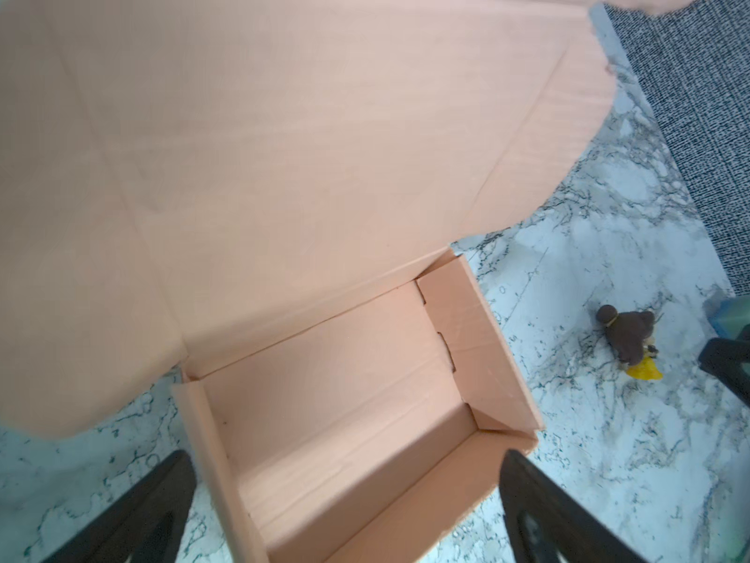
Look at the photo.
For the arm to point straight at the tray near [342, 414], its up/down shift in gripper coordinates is 5 centimetres down.
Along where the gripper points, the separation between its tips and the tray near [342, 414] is 6 centimetres.
